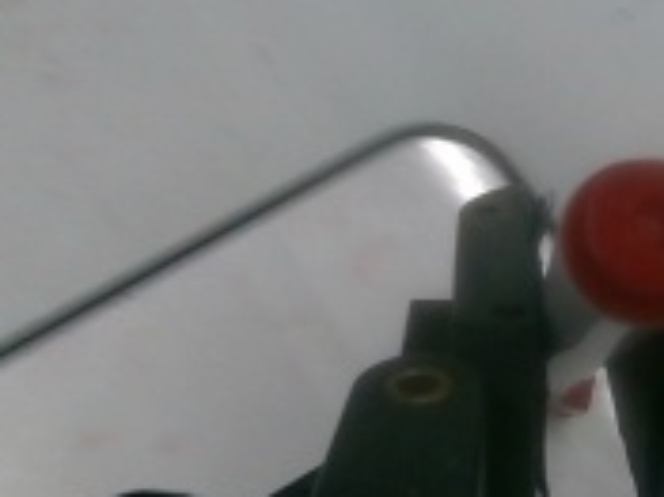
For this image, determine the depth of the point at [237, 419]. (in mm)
161 mm
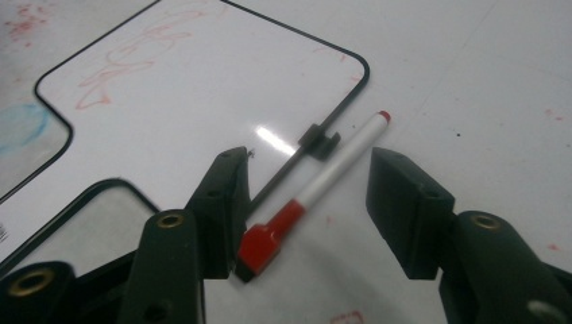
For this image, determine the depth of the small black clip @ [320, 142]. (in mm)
169 mm
